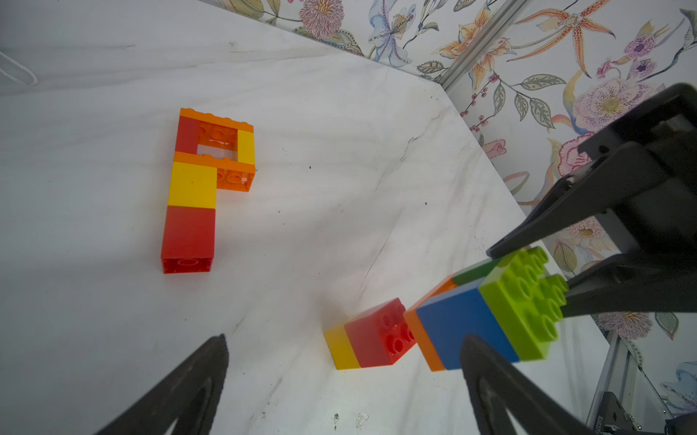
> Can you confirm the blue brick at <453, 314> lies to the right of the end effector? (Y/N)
Y
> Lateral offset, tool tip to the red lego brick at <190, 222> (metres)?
Left: 0.115 metres
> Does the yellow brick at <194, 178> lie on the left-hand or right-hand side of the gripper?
Left
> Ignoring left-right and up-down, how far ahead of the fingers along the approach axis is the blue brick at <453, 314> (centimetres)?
2.0 centimetres
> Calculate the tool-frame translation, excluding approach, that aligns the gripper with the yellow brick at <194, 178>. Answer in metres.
Left: 0.122 metres; up: 0.021 metres
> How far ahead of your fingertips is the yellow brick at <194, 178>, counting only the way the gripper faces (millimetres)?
125 millimetres
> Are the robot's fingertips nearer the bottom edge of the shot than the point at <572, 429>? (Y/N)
N
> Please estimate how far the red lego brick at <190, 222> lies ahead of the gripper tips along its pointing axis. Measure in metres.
0.096 metres
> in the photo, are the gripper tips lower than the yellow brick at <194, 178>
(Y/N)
Y
